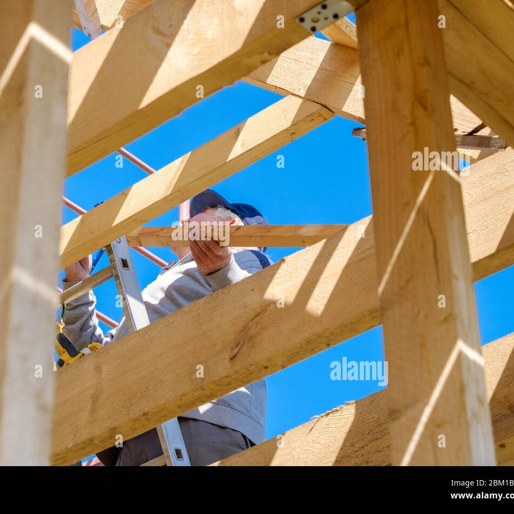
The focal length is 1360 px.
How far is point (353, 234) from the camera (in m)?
3.25
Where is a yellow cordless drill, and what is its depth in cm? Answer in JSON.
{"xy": [70, 348], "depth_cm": 439.2}
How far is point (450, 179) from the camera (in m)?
2.67
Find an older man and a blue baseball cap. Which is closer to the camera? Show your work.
Older man: at (170, 297), depth ≈ 439.2 cm
Blue baseball cap: at (235, 207), depth ≈ 509.7 cm
Comparison: 439.2 < 509.7
Answer: older man
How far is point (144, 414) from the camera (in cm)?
335.5
